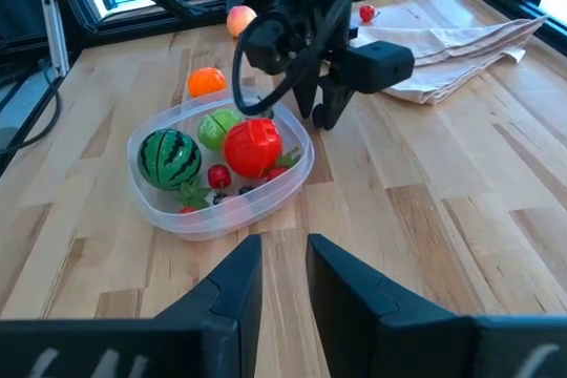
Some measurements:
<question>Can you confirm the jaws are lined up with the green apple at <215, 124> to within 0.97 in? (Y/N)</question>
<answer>N</answer>
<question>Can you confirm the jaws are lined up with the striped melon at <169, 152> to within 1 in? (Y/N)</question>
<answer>N</answer>
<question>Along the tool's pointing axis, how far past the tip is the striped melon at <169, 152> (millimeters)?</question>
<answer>200</answer>
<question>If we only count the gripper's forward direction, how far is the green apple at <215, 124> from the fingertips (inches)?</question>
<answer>9.5</answer>
